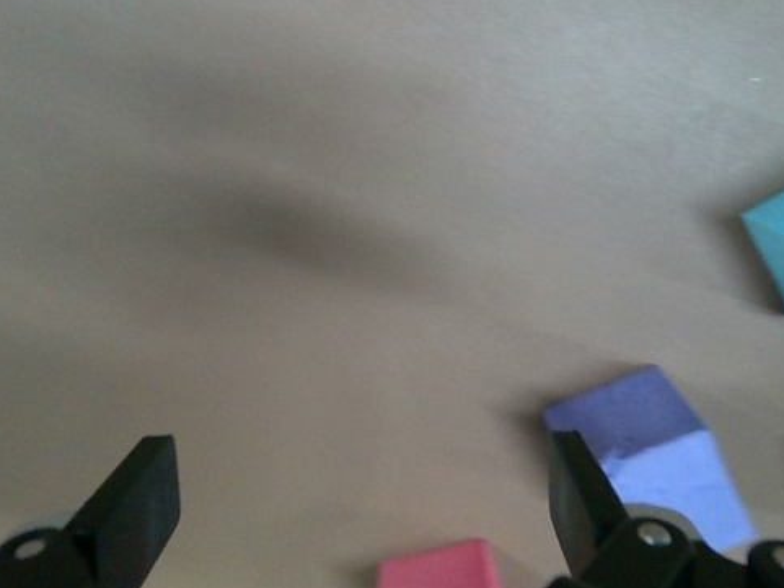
If you cut out the pink block at column 455, row 570 and the purple block at column 657, row 453 and pasted them in a row reversing their left-to-right order, which would be leftmost, the purple block at column 657, row 453 or the pink block at column 455, row 570?

the purple block

Which image direction, right or left, takes a centred tool away from the purple block at column 657, row 453?

left

